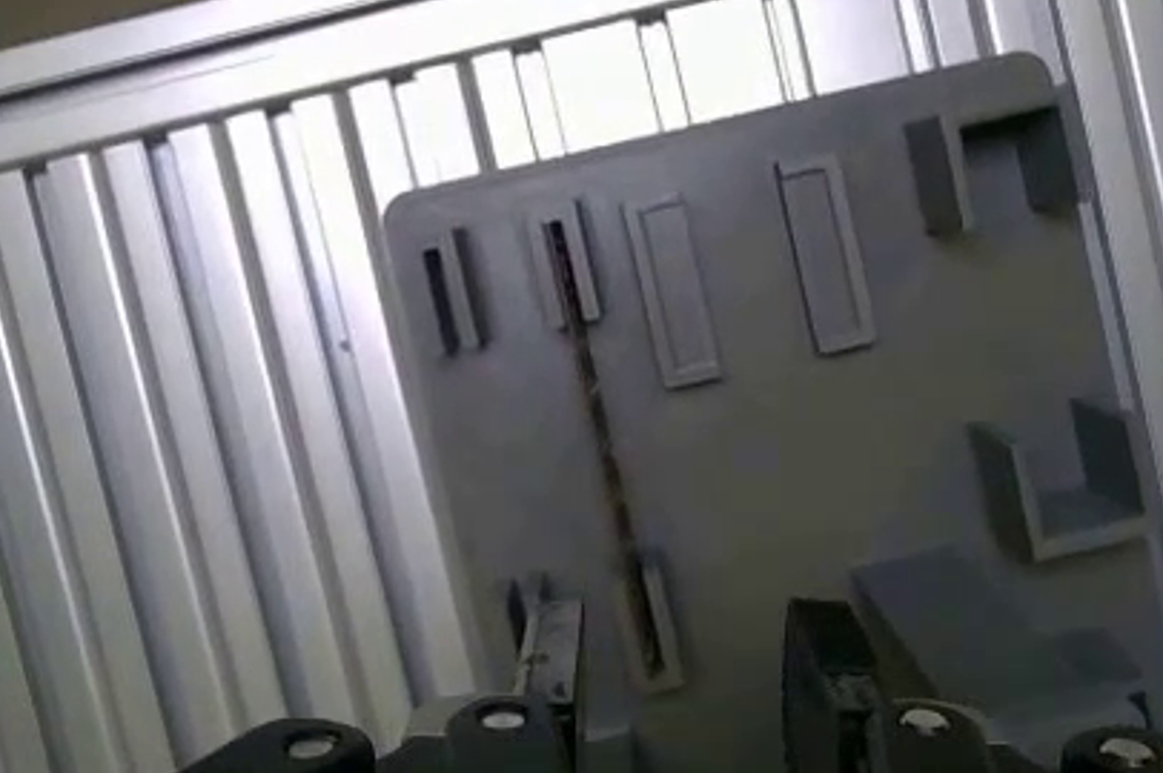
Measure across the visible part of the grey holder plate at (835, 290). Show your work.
Actual span: about 20.6 cm
Edge pixels: (455, 537), (1110, 383)
Apparent span = sqrt((1110 - 455)^2 + (537 - 383)^2) = 673 px
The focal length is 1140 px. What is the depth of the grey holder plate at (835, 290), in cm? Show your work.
Depth = focal length * actual span / apparent span = 1140 * 20.6 / 673 = 34.9 cm
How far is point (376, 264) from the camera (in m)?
0.353
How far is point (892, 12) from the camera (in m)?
0.346
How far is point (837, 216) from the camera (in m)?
0.333
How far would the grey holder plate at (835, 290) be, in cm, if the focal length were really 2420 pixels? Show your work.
Depth = focal length * actual span / apparent span = 2420 * 20.6 / 673 = 74.1 cm
